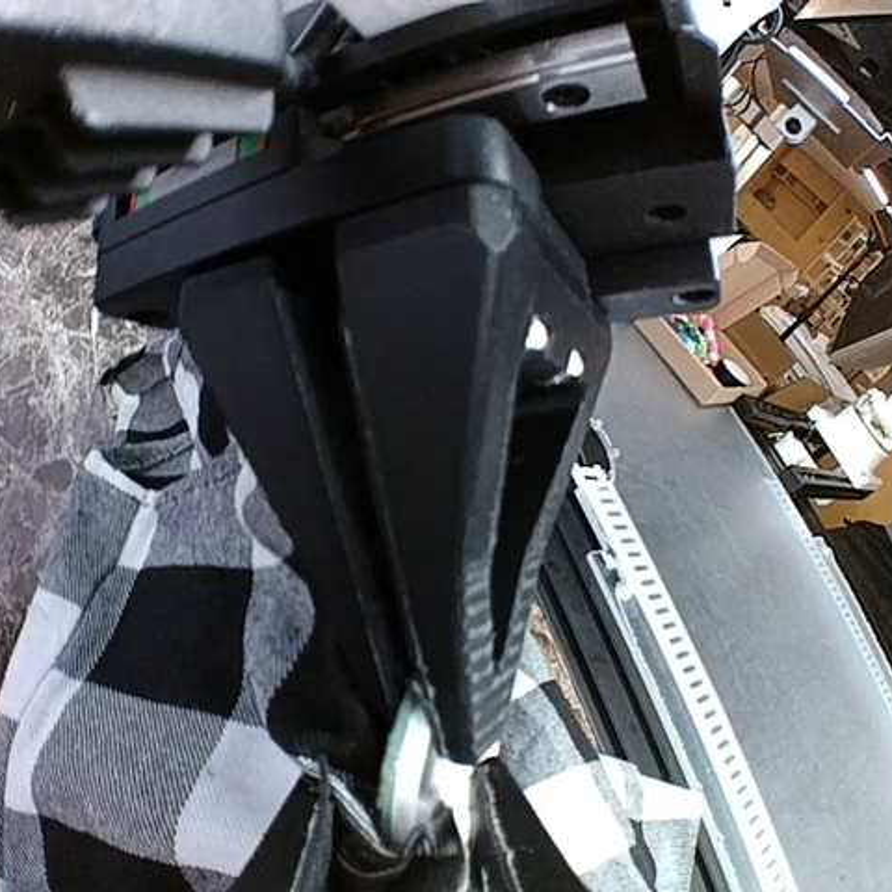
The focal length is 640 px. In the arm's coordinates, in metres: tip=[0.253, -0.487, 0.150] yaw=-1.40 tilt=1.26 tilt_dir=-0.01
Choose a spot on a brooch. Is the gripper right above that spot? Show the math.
Brooch: pixel (407, 777)
Where the gripper would land: (404, 787)
Error right in the image ~ -0.005 m
Error up in the image ~ -0.002 m
Image right, in the arm's axes = (cos(yaw), sin(yaw)) = (cos(-1.40), sin(-1.40)) = (0.170, -0.985)
Image up, in the arm's axes = (-sin(yaw), cos(yaw)) = (0.985, 0.170)
Move = error right * image right + error up * image up = -0.005 * (0.170, -0.985) + (-0.002) * (0.985, 0.170) = (-0.003, 0.005) m
New position = tip + move = (0.253, -0.487) + (-0.003, 0.005) = (0.250, -0.482) m
Length of the move = sqrt((-0.003)**2 + 0.005**2) = 0.006 m
Lined up (within 0.02 m)? 0.006 < 0.02, so yes
